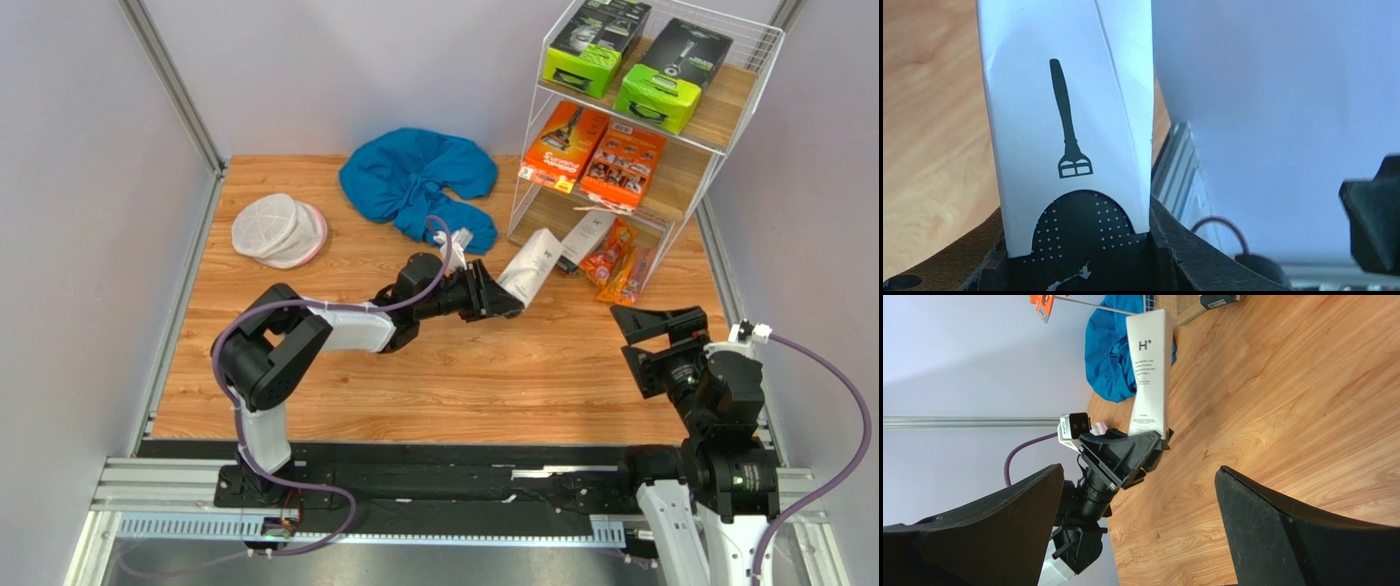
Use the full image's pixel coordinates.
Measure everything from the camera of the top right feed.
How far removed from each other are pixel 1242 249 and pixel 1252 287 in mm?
756

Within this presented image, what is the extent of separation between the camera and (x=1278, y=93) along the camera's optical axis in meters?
0.635

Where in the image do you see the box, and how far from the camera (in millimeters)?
[1068,76], 102 millimeters

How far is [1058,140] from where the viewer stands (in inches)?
3.98

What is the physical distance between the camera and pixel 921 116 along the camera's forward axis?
0.769 feet

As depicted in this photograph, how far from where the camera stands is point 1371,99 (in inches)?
23.95

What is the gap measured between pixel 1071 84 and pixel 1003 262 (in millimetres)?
42

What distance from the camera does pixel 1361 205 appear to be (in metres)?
0.296

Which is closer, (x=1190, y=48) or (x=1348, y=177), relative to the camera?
(x=1190, y=48)

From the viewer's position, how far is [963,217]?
0.256 metres

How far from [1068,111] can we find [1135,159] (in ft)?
0.063

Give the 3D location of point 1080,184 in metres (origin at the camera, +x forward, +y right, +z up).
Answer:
(0.102, -0.014, -0.009)

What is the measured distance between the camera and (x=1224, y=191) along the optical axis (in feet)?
2.460

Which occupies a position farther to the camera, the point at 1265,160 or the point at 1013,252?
the point at 1265,160

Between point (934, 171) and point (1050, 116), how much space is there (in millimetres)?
168

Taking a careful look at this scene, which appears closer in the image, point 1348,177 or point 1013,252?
point 1013,252

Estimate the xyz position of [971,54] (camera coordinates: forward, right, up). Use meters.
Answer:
(0.275, -0.109, 0.058)

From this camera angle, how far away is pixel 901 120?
22.1 centimetres
